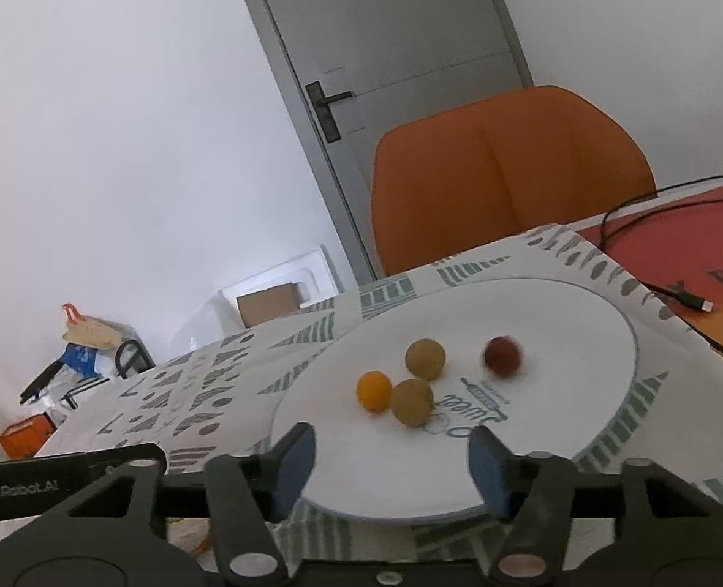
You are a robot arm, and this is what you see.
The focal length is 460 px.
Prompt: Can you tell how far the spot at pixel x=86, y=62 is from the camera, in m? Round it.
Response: Around 1.5 m.

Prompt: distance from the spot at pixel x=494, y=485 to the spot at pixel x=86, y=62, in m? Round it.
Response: Around 2.1 m.

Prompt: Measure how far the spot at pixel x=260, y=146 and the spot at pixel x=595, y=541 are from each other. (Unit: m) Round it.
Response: Around 1.7 m.

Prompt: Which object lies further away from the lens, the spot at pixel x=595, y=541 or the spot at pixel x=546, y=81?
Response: The spot at pixel x=546, y=81.

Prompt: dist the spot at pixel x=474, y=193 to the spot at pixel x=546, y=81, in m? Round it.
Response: Around 1.0 m.

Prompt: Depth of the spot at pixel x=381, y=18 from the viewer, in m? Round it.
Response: Around 1.5 m.

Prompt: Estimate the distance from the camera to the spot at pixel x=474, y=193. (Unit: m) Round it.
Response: Around 0.7 m.

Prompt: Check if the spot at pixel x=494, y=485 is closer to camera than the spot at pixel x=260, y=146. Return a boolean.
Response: True

